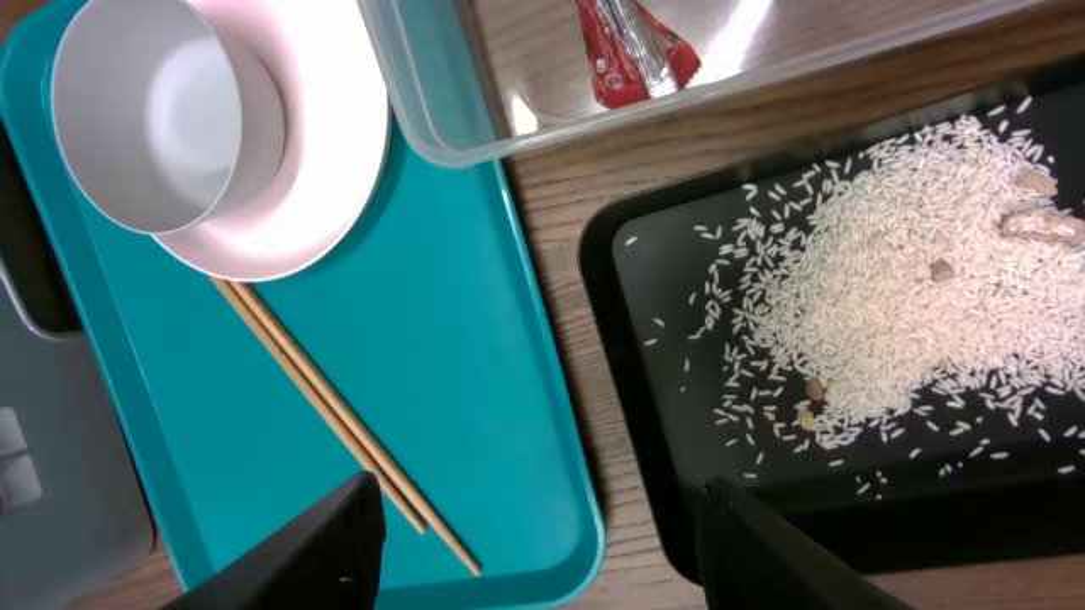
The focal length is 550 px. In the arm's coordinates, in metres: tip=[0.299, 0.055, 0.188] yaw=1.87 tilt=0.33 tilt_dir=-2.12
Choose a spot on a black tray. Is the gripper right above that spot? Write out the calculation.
Black tray: at (995, 514)
Spot straight below the gripper: (624, 304)
Error right in the image ≈ 0.173 m
Error up in the image ≈ -0.089 m
Image right, in the arm's axes = (cos(yaw), sin(yaw)) = (cos(1.87), sin(1.87)) = (-0.295, 0.956)
Image up, in the arm's axes = (-sin(yaw), cos(yaw)) = (-0.956, -0.295)
Move = error right * image right + error up * image up = 0.173 * (-0.295, 0.956) + (-0.089) * (-0.956, -0.295) = (0.034, 0.192) m
Target = tip + move = (0.299, 0.055) + (0.034, 0.192) = (0.333, 0.247) m
Distance to move = sqrt(0.034^2 + 0.192^2) = 0.195 m
Lined up (within 0.02 m)? 0.195 >= 0.02, so no
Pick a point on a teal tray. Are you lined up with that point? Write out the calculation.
Teal tray: at (412, 312)
Spot straight below the gripper: (624, 304)
Error right in the image ≈ -0.118 m
Error up in the image ≈ -0.010 m
Image right, in the arm's axes = (cos(yaw), sin(yaw)) = (cos(1.87), sin(1.87)) = (-0.295, 0.956)
Image up, in the arm's axes = (-sin(yaw), cos(yaw)) = (-0.956, -0.295)
Move = error right * image right + error up * image up = -0.118 * (-0.295, 0.956) + (-0.010) * (-0.956, -0.295) = (0.044, -0.110) m
Target = tip + move = (0.299, 0.055) + (0.044, -0.110) = (0.343, -0.055) m
Distance to move = sqrt(0.044^2 + (-0.110)^2) = 0.118 m
Lined up (within 0.02 m)? 0.118 >= 0.02, so no
